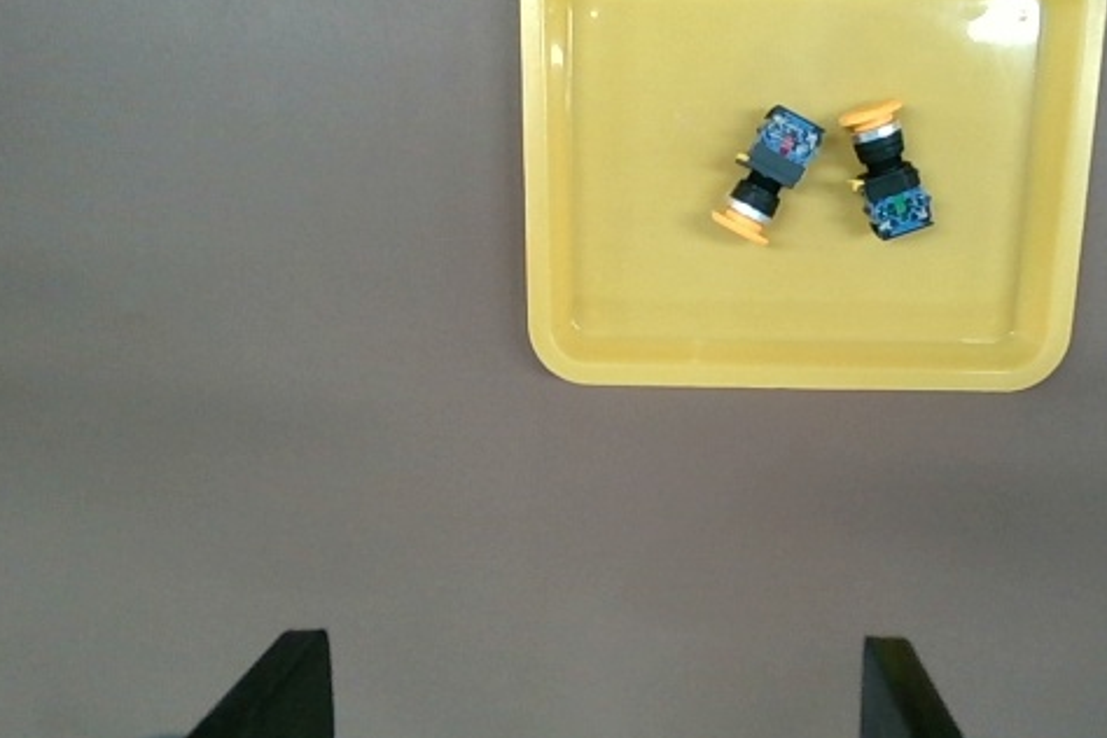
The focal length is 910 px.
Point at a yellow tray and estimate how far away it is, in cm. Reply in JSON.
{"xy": [662, 38], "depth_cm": 54.7}
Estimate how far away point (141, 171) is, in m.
0.577
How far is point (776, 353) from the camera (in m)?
0.579
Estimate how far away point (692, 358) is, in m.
0.575
